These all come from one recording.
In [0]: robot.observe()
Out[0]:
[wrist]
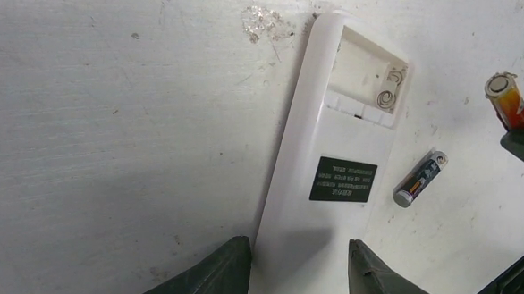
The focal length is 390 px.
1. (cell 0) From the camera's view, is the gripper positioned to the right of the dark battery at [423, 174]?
No.
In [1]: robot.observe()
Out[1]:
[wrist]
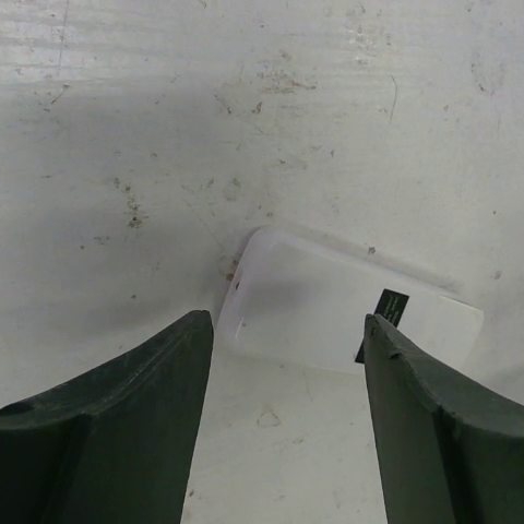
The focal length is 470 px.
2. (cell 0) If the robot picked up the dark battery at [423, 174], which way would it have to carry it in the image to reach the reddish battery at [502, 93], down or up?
up
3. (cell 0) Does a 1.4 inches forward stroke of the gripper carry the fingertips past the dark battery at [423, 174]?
No.
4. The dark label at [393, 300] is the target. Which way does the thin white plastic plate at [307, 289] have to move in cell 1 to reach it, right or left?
right
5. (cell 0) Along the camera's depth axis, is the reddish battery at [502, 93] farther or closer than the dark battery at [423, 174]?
closer
